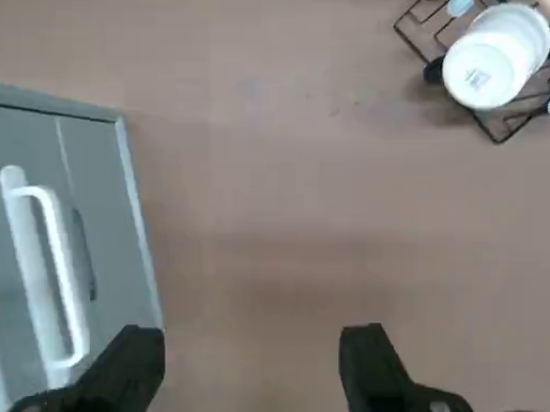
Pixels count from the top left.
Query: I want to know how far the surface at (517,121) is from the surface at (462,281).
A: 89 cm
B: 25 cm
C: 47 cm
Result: B
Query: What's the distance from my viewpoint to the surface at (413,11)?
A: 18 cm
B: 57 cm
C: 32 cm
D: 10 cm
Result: B
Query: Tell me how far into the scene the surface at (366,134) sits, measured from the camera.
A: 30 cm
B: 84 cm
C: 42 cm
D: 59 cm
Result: D
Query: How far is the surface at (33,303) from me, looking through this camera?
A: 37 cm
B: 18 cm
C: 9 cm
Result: A
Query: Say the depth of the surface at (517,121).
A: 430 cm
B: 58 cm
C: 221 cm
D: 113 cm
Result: B
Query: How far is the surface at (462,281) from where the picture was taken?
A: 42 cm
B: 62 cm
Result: B
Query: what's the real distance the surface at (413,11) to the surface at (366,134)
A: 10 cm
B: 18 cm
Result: B
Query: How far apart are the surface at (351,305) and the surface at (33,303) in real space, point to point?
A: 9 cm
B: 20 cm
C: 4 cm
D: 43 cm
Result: D
